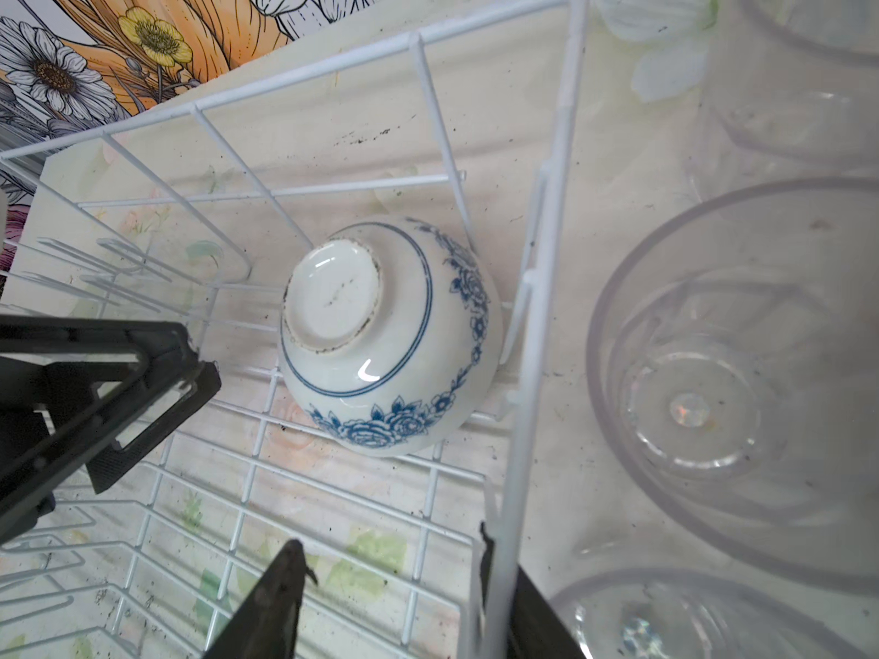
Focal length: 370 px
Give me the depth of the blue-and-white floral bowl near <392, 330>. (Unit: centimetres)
13.7 cm.
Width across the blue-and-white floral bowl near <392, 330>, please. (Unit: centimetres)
9.4 cm.
